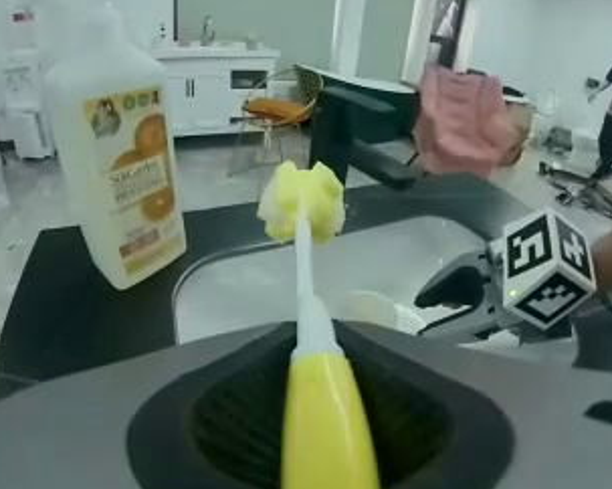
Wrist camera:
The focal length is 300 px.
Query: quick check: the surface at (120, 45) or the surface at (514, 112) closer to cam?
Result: the surface at (120, 45)
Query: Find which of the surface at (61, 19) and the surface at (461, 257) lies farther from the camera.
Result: the surface at (61, 19)
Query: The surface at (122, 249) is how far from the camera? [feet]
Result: 0.9 ft
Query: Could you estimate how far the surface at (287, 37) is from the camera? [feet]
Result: 7.8 ft
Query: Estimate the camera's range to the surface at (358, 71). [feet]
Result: 9.2 ft
